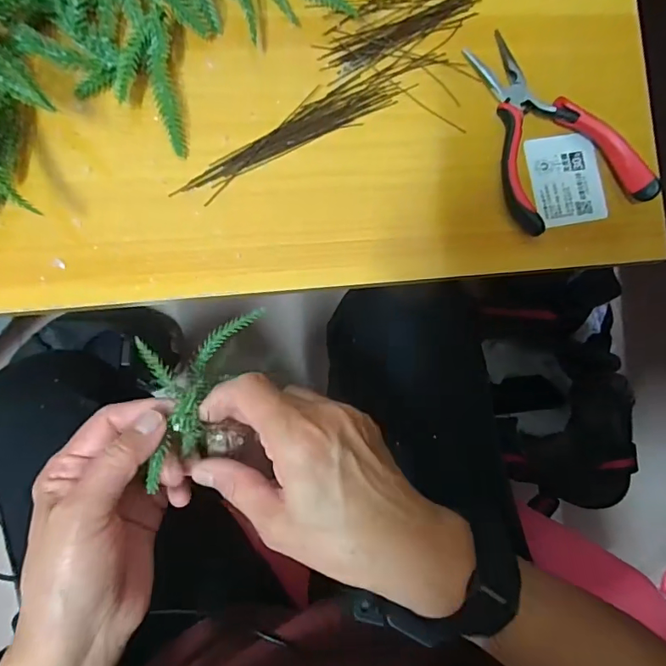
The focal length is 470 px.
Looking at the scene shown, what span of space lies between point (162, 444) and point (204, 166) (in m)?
0.164

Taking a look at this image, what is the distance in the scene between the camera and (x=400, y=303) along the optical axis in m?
0.356

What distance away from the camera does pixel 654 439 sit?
827 mm

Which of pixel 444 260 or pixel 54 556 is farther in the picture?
pixel 444 260

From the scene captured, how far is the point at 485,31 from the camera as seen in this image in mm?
312

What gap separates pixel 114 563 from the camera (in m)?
0.226

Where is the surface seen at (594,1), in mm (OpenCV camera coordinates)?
(176, -223, 323)

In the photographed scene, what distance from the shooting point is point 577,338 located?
760 millimetres

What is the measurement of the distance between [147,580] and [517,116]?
13.73 inches

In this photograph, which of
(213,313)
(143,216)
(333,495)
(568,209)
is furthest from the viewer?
(213,313)

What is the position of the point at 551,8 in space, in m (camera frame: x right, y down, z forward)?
(0.146, -0.216, 0.320)

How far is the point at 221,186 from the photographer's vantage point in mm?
290

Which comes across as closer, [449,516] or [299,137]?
[449,516]

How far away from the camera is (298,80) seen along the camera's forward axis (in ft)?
0.978

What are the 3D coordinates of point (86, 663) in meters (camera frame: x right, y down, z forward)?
(-0.116, 0.156, 0.222)

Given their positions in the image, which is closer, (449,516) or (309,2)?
(449,516)

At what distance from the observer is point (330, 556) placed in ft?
0.709

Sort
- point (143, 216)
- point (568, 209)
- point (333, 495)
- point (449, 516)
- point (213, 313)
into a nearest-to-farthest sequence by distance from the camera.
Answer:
point (333, 495)
point (449, 516)
point (143, 216)
point (568, 209)
point (213, 313)

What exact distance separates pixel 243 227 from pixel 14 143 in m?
0.134

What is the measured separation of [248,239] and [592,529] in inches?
33.14

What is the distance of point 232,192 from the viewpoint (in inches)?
11.41

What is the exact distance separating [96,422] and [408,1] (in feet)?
1.041

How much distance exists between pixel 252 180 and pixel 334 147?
0.055m
